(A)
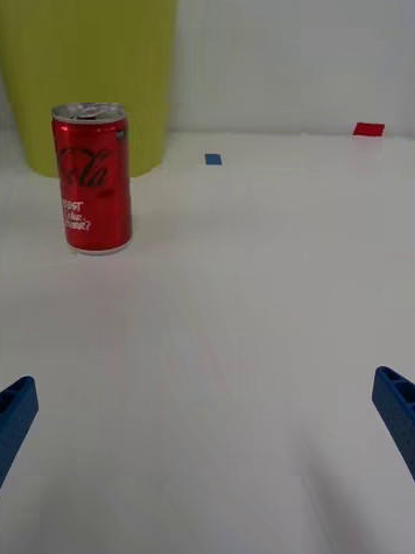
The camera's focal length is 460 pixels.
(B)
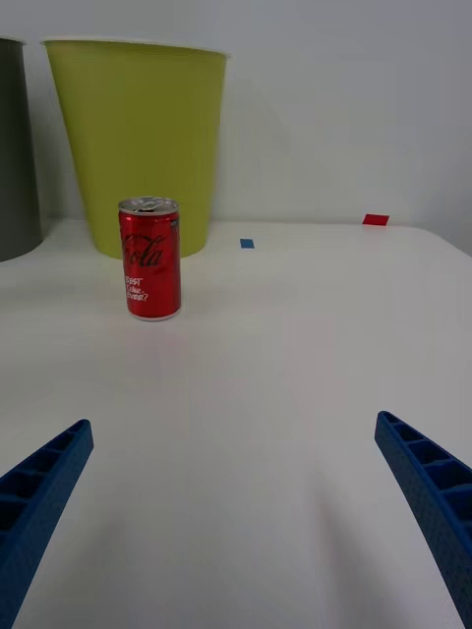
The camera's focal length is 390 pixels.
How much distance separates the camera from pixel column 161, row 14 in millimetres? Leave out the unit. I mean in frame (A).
410
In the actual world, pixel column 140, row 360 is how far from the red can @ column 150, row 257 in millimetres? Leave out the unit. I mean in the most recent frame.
87
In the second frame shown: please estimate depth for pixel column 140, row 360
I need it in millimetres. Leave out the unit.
314
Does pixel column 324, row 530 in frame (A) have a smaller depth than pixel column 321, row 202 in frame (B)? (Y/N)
Y
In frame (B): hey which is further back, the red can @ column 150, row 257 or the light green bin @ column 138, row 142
light green bin
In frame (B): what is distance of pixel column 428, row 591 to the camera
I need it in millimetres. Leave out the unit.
178
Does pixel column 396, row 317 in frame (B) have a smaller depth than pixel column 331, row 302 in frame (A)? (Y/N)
N
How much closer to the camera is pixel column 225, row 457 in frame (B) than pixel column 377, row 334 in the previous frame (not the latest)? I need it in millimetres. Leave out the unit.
57
